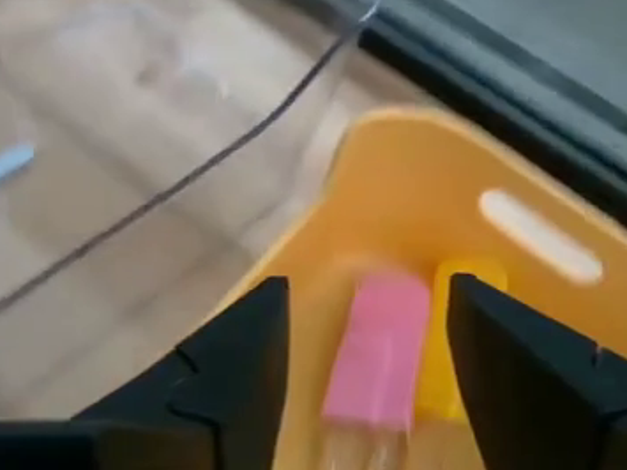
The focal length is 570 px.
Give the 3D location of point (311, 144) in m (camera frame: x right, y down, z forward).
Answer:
(-0.001, -0.046, 0.289)

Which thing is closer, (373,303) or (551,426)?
(551,426)

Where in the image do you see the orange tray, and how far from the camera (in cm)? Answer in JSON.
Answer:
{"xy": [596, 318], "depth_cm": 21.0}

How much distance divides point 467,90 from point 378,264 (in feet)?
0.415

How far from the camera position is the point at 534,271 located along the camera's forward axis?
218 mm

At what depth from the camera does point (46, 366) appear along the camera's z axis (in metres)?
0.218

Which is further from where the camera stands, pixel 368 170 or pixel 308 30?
pixel 308 30

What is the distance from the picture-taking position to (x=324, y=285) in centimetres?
23.9

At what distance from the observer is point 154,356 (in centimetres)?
22.8

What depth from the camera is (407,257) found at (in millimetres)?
238

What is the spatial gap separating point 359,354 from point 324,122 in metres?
0.129

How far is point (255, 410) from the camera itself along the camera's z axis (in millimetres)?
78

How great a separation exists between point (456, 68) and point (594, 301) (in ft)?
0.534

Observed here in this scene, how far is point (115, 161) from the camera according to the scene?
0.857 ft

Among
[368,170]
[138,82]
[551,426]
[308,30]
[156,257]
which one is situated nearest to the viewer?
[551,426]

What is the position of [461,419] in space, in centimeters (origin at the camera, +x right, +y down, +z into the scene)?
(5.8, 7.2, 22.6)

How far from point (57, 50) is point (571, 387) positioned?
0.289 m

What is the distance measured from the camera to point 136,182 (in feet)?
0.847
